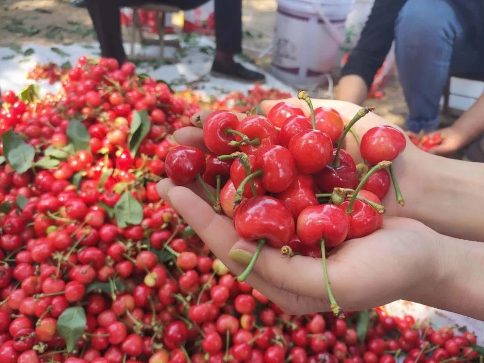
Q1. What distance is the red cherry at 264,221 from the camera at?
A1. About 10.0 inches

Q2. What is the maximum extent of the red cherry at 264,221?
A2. About 1.1 inches

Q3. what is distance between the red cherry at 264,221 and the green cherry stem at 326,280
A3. About 1.4 inches

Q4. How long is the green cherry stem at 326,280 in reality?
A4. About 1.3 inches

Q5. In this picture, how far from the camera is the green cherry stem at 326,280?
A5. About 9.5 inches

